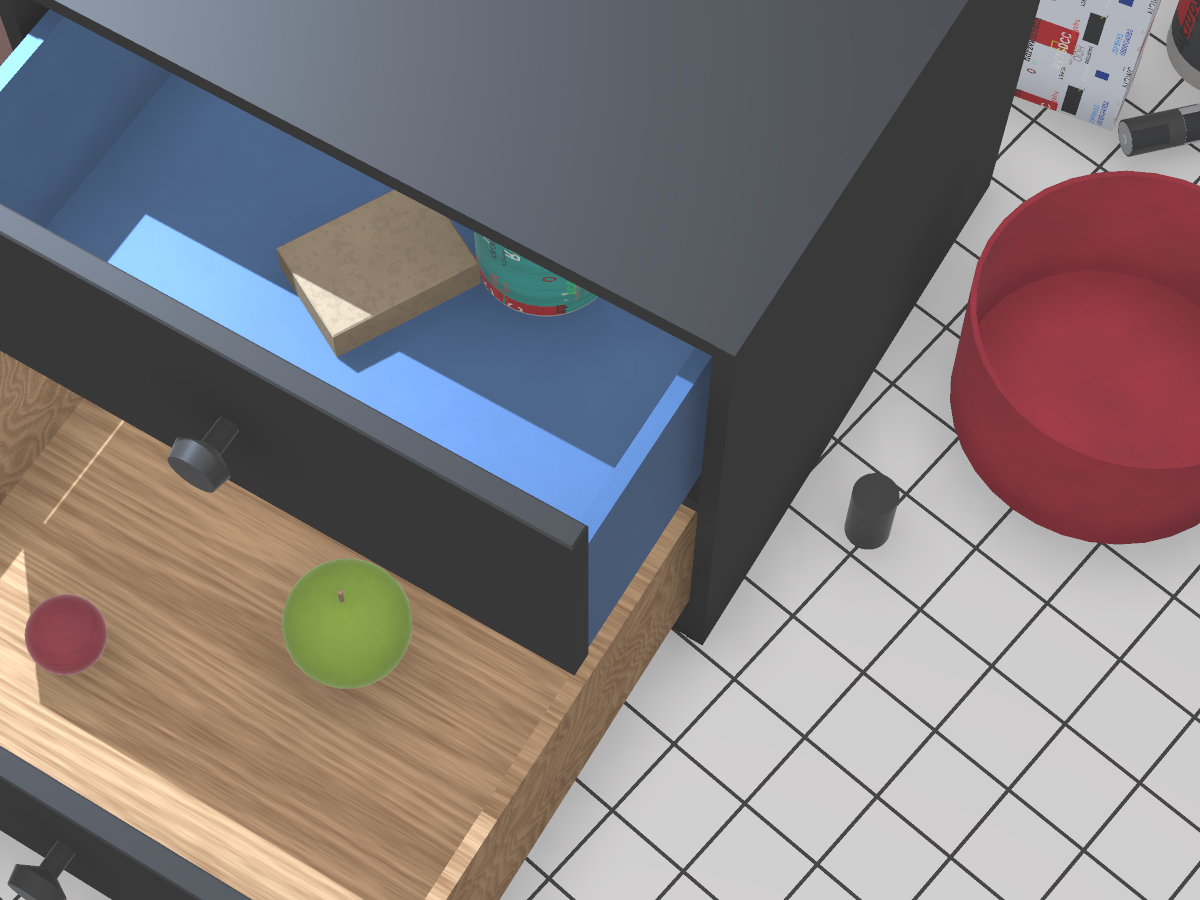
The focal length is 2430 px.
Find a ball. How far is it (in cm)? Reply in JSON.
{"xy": [65, 634], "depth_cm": 118.0}
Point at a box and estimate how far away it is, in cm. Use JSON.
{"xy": [377, 268], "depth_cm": 112.0}
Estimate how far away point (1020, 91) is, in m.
1.375
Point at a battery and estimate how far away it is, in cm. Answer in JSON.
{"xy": [1160, 130], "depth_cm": 134.8}
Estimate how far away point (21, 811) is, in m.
1.092
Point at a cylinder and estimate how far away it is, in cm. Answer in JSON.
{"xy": [871, 511], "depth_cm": 122.1}
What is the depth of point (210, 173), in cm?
116.7
